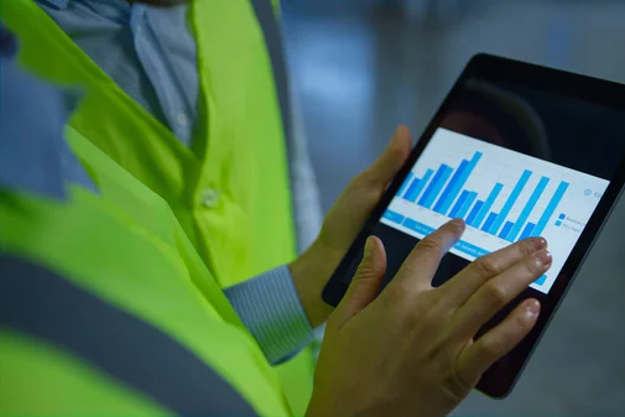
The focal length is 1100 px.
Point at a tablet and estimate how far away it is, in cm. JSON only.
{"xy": [514, 178], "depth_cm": 70.6}
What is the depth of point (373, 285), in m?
0.63
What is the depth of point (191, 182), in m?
0.71
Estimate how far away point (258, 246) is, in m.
0.79
